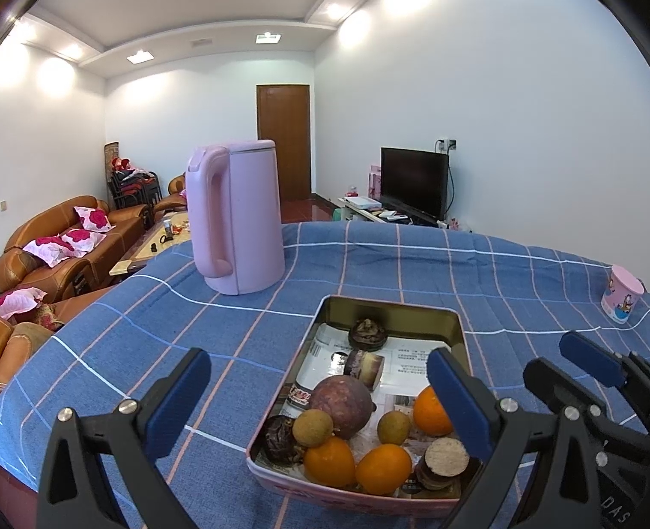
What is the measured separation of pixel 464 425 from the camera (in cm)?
6.8

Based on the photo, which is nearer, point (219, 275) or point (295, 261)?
point (219, 275)

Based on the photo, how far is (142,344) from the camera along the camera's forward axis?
24.7 centimetres

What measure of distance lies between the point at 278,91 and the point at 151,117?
2.075 meters

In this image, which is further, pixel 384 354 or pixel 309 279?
pixel 309 279

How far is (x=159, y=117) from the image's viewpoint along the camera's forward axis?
9.806 feet

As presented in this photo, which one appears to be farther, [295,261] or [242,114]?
[242,114]

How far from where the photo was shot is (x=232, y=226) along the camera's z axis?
32.8 centimetres

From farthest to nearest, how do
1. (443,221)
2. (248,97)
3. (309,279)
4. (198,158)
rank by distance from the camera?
(248,97) → (443,221) → (309,279) → (198,158)

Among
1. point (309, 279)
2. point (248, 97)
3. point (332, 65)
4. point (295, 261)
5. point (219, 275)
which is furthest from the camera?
point (248, 97)

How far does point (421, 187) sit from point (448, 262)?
1457 mm

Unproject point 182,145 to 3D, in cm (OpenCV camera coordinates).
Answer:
(-217.4, -186.3, 331.4)

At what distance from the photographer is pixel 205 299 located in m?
0.352

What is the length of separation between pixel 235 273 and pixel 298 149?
13.722 feet

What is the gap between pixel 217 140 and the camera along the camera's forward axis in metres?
3.500

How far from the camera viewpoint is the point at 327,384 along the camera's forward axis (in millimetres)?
178

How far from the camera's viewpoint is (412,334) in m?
0.280

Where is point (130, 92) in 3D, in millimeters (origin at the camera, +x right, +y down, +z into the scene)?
(-3033, -2786, 2589)

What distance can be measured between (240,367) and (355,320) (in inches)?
5.34

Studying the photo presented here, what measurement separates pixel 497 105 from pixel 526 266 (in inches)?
50.52

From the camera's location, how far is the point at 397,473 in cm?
12.4

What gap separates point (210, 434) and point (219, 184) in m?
0.276

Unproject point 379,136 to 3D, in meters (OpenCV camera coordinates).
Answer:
(0.536, -1.252, 2.300)
